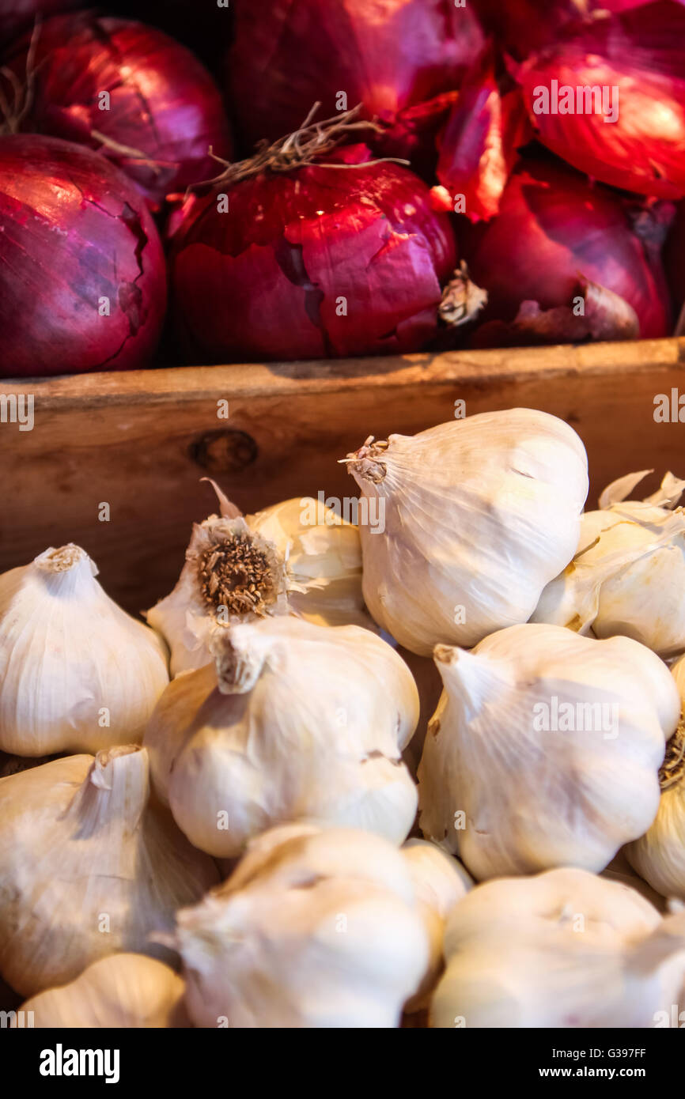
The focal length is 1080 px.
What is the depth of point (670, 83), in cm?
34.1
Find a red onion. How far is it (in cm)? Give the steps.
Location: (312, 265)
Edges: (172, 289), (452, 239)
Apparent size = √((452 - 172)² + (289 - 239)²) = 284 px
True size ≈ 8.4 cm
Distance from the camera = focal length · true size / apparent size = 1080 · 8.4 / 284 = 31.9 cm
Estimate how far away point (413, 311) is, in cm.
32.4
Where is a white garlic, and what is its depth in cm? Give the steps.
Location: (287, 734)
Edges: (151, 765), (417, 706)
Apparent size = √((417 - 151)² + (765 - 706)²) = 272 px
True size ≈ 5.8 cm
Distance from the camera = focal length · true size / apparent size = 1080 · 5.8 / 272 = 23.0 cm
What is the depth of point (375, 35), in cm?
34.4
